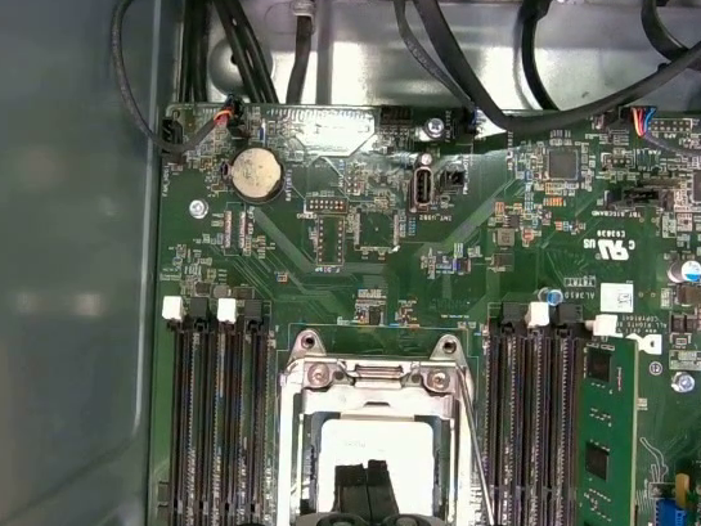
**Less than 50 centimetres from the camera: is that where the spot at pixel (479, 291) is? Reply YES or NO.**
YES

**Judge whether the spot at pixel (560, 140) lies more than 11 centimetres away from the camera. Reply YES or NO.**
YES

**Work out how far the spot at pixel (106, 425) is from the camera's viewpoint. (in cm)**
Its depth is about 16.8 centimetres.

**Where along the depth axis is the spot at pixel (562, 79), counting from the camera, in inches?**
The depth is 8.8 inches.

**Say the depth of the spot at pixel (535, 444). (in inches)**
The depth is 7.8 inches.

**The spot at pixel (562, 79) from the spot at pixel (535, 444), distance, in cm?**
About 15.3 centimetres, straight-line.

